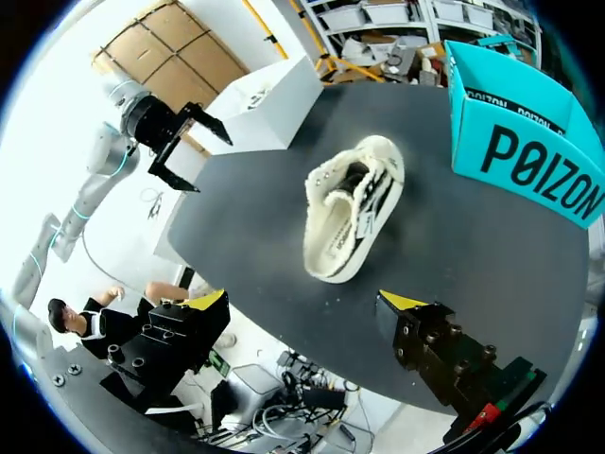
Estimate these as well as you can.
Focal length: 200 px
- Which of these is closer to the viewer: the spot at pixel 404,302 or the spot at pixel 400,74?
= spot at pixel 404,302
- The spot at pixel 319,97 to the spot at pixel 404,302, how far in centimeters? Digits only.
= 61.3
- How far is the spot at pixel 230,62 to the spot at pixel 319,178 in centimeters? Digits only.
= 161.4
- What's the camera depth reading for the spot at pixel 319,178 in centimeters? Digits only.
= 27.1
